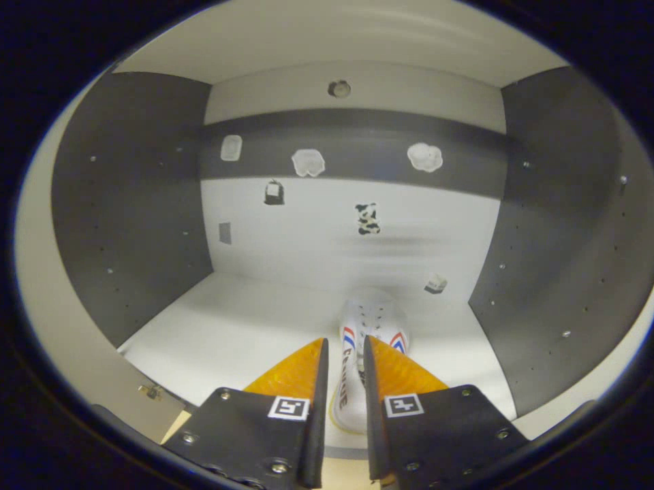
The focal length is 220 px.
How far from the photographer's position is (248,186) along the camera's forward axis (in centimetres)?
31.9

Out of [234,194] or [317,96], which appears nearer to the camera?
[317,96]

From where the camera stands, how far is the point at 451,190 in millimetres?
259

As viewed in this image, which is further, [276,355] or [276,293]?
[276,293]

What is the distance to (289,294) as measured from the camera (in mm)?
346

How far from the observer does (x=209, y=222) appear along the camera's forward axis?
1.175 feet

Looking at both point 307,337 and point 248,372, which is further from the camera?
point 307,337

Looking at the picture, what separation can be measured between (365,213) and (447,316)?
0.721 feet

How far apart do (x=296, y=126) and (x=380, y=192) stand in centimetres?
16.6

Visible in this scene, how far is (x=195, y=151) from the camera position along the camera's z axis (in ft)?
0.986

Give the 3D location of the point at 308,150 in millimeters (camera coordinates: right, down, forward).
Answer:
(-28, -152, 282)

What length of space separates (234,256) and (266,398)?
34.4 centimetres

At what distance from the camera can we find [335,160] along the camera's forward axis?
0.280 metres

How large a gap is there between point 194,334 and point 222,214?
0.225 m

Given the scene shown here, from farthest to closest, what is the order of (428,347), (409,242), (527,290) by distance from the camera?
(409,242), (428,347), (527,290)

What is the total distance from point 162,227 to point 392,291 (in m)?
0.384

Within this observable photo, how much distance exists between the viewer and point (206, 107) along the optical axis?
27.6 cm

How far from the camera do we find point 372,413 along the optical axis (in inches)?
2.37

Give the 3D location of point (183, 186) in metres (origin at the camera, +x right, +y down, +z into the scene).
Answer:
(-0.241, -0.112, 0.296)

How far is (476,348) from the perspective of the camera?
0.685 ft

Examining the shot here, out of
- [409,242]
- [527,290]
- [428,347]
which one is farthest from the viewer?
[409,242]

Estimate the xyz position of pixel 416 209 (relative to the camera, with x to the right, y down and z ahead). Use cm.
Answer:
(12.3, -5.7, 28.1)

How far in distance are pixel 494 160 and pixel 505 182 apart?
4.0 centimetres
